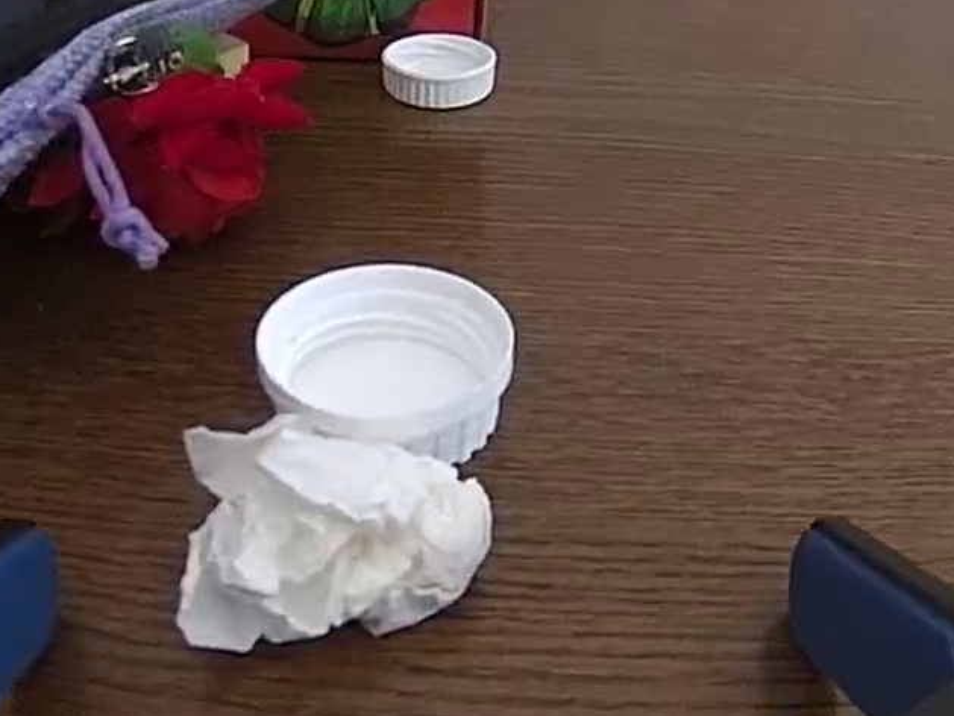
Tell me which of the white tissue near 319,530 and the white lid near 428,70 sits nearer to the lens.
The white tissue.
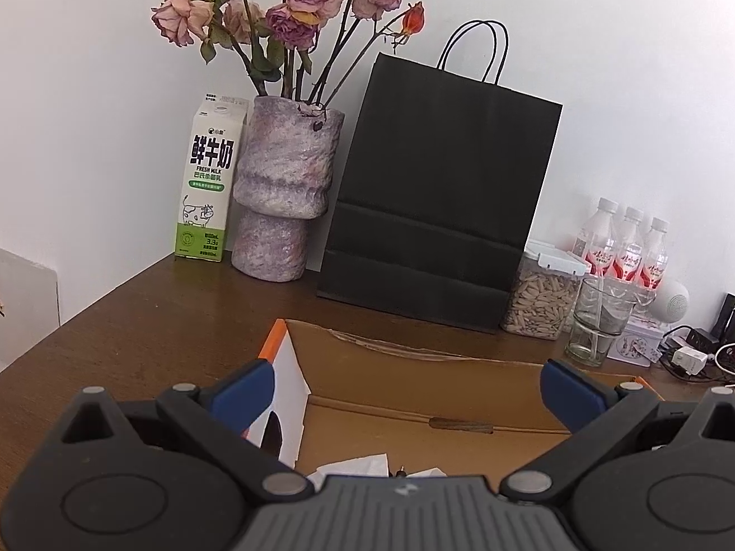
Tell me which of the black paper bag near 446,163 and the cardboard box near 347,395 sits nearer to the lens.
The cardboard box.
